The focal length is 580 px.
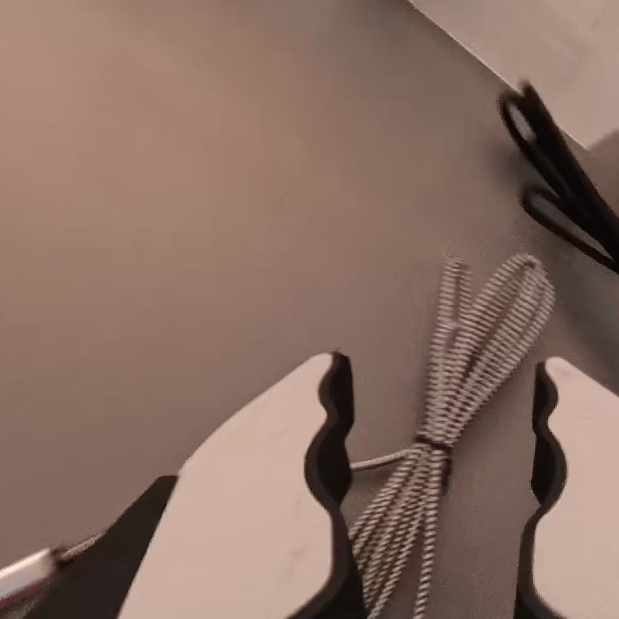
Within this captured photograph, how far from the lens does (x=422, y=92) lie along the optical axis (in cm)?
26.0

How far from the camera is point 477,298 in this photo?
0.785ft

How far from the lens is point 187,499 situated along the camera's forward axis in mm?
91

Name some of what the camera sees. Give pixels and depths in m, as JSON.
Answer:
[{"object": "table", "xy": [56, 161], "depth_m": 0.219}, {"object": "silver plug", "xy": [8, 585], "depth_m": 0.179}]

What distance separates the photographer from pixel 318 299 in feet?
0.738

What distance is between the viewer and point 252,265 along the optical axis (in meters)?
0.224

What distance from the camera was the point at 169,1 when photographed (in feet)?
0.799

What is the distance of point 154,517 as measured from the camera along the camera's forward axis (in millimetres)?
88

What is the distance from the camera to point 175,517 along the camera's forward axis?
87 millimetres
